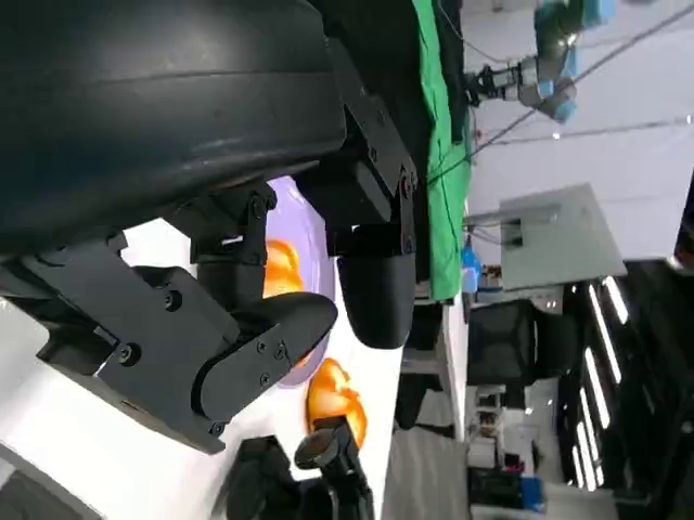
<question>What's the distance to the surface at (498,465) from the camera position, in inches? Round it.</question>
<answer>About 191 in from the camera.</answer>
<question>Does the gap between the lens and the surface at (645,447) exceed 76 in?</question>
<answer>Yep</answer>
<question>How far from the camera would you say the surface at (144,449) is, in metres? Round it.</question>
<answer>Estimated at 0.24 m.</answer>
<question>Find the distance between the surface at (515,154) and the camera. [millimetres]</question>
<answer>Estimated at 2050 mm.</answer>
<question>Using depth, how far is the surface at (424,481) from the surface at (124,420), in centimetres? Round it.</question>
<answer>Roughly 357 cm in a straight line.</answer>
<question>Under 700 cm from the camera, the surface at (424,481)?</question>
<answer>Yep</answer>
